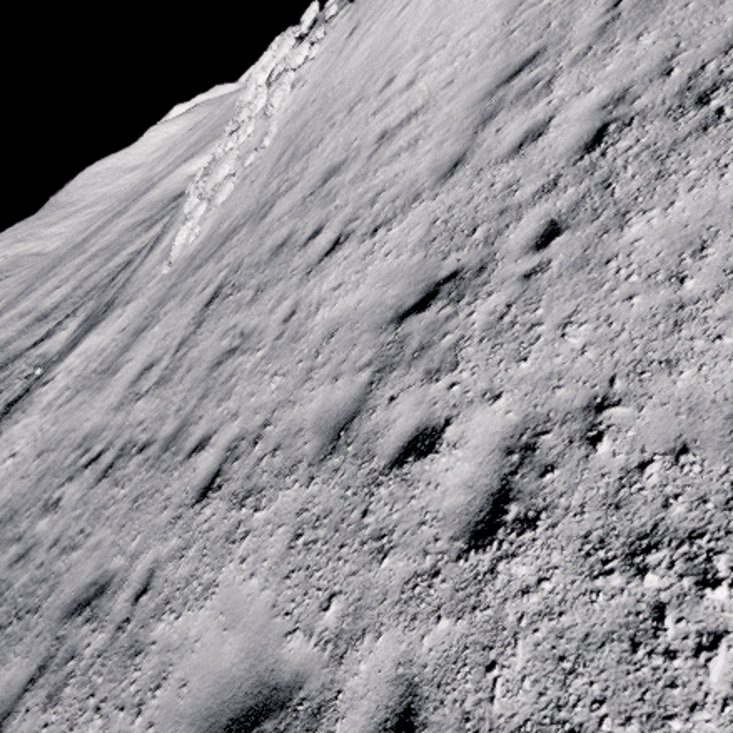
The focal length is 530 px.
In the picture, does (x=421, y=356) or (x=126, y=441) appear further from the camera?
(x=126, y=441)

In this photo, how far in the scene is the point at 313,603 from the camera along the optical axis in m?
4.27

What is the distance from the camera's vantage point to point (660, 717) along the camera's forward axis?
2.45 meters

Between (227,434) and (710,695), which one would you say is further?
(227,434)

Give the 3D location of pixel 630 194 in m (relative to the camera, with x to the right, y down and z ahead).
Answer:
(2.27, -1.49, 4.72)

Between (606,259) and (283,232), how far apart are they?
745 centimetres

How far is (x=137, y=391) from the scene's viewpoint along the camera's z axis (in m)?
11.3

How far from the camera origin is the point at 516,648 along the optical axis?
3.04 m

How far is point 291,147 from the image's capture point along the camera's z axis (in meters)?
13.9

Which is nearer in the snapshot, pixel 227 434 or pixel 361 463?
pixel 361 463

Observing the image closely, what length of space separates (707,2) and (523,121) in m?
2.04

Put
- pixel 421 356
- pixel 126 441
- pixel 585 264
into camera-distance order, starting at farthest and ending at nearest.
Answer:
pixel 126 441
pixel 421 356
pixel 585 264

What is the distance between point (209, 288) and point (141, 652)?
8223 millimetres

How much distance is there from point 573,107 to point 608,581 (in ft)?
17.7

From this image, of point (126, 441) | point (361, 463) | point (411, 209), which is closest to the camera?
point (361, 463)

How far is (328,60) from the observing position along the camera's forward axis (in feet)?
51.0

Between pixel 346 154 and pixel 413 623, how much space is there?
938 cm

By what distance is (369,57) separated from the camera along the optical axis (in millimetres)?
12911

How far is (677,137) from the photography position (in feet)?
15.6

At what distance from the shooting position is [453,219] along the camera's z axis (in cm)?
655

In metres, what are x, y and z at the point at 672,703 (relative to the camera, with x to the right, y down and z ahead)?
(1.38, 1.53, 2.45)

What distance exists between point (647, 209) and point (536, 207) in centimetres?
124

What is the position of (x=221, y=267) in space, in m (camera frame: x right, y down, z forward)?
(-3.39, -2.28, 12.32)
